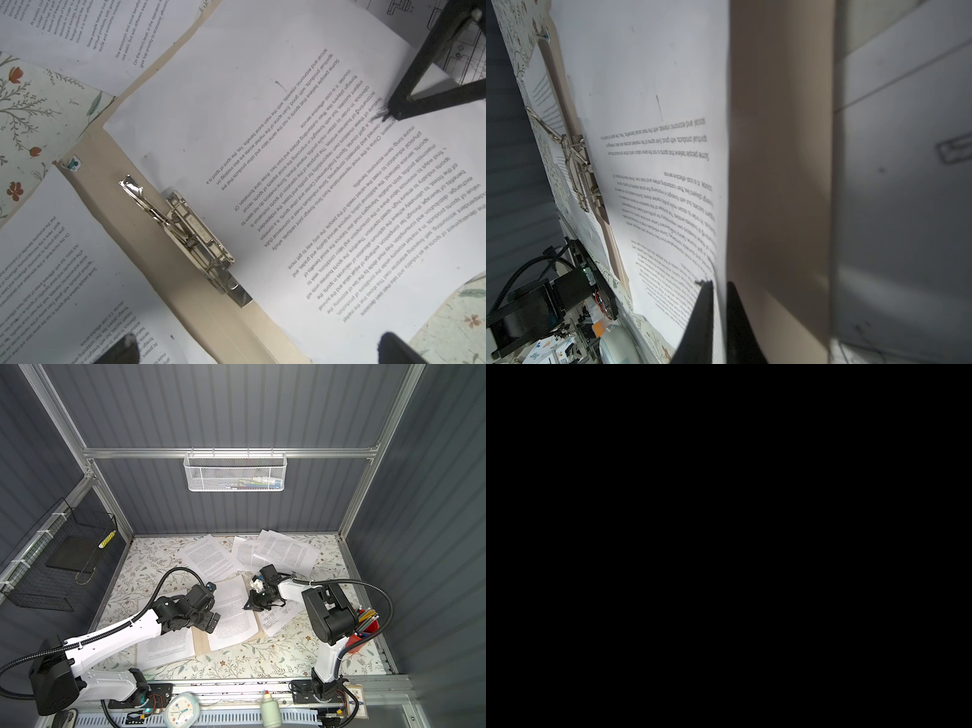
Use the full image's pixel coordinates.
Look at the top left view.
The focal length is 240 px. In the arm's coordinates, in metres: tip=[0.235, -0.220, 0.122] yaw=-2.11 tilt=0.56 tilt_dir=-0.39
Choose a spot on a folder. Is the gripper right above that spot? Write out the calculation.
Folder: at (196, 314)
Spot straight below the gripper: (267, 286)
Error right in the picture: about -0.060 m
Error up in the picture: about -0.023 m
Picture right, in the arm's axes = (cos(yaw), sin(yaw)) = (cos(-2.11), sin(-2.11)) = (-0.513, -0.858)
Picture up, in the arm's axes = (-sin(yaw), cos(yaw)) = (0.858, -0.513)
Move = error right * picture right + error up * picture up = -0.060 * (-0.513, -0.858) + (-0.023) * (0.858, -0.513) = (0.011, 0.063) m
Target = tip + move = (0.235, -0.220) + (0.011, 0.063) = (0.246, -0.157) m
Distance to move = sqrt(0.011^2 + 0.063^2) = 0.064 m
Lined up (within 0.02 m)? 0.064 >= 0.02, so no
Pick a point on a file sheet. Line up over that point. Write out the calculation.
File sheet: at (323, 142)
Spot straight below the gripper: (267, 286)
Error right in the picture: about 0.048 m
Error up in the picture: about 0.111 m
Picture right, in the arm's axes = (cos(yaw), sin(yaw)) = (cos(-2.11), sin(-2.11)) = (-0.513, -0.858)
Picture up, in the arm's axes = (-sin(yaw), cos(yaw)) = (0.858, -0.513)
Move = error right * picture right + error up * picture up = 0.048 * (-0.513, -0.858) + 0.111 * (0.858, -0.513) = (0.071, -0.098) m
Target = tip + move = (0.235, -0.220) + (0.071, -0.098) = (0.306, -0.318) m
Distance to move = sqrt(0.071^2 + (-0.098)^2) = 0.121 m
Lined up before moving (within 0.02 m)? 0.121 >= 0.02, so no
